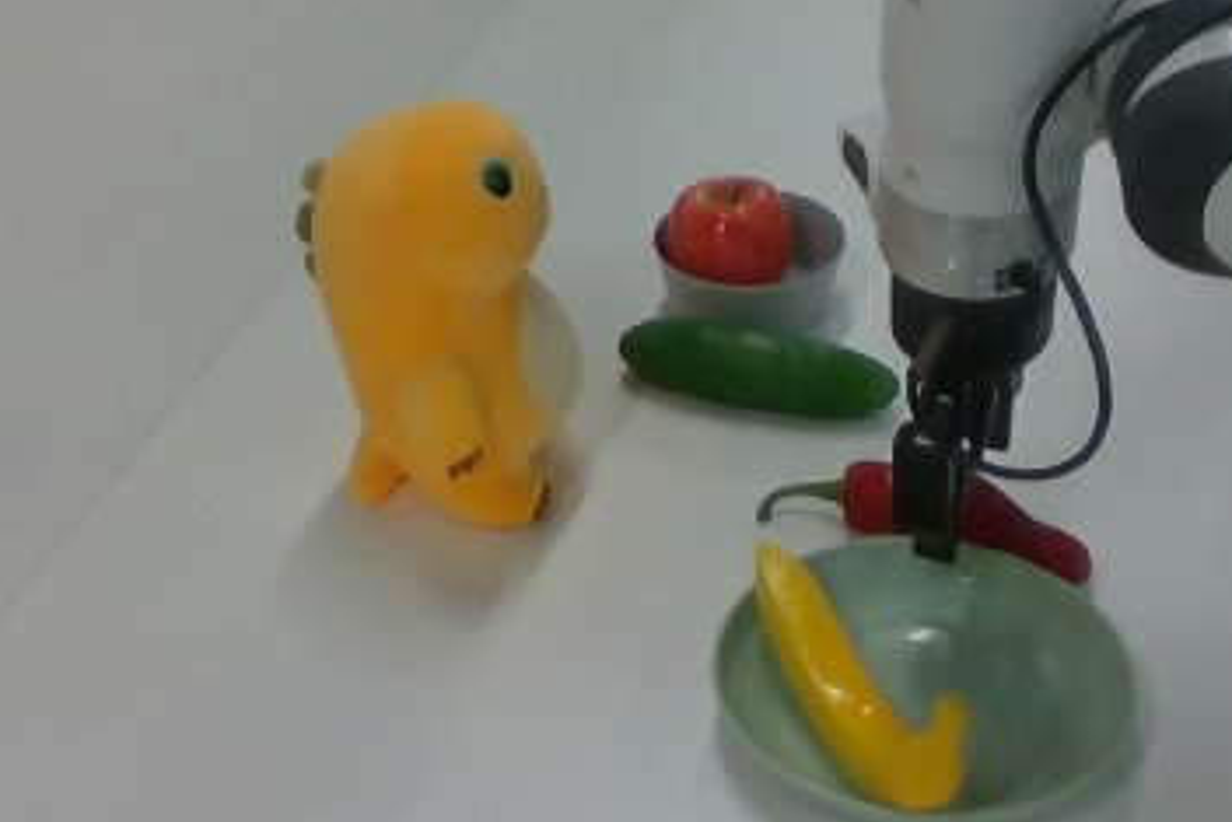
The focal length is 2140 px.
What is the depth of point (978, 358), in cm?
97.4
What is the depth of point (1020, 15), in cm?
83.8
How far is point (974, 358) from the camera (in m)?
0.974
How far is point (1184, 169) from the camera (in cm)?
80.6
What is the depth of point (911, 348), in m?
0.991
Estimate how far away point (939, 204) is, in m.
0.912
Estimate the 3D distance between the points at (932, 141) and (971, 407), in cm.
16.2
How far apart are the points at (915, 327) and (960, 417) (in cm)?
5.1
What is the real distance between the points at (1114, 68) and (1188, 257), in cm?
8.6
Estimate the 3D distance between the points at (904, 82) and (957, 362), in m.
0.153
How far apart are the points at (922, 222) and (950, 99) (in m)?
0.070
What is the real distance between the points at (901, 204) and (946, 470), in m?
0.134
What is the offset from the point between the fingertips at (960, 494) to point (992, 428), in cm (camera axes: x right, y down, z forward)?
1.9, -3.4, 1.2
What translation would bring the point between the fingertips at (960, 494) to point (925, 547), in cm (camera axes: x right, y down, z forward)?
-2.5, 2.5, -3.8
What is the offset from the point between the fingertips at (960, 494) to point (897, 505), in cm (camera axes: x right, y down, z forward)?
-4.7, 0.3, -7.9
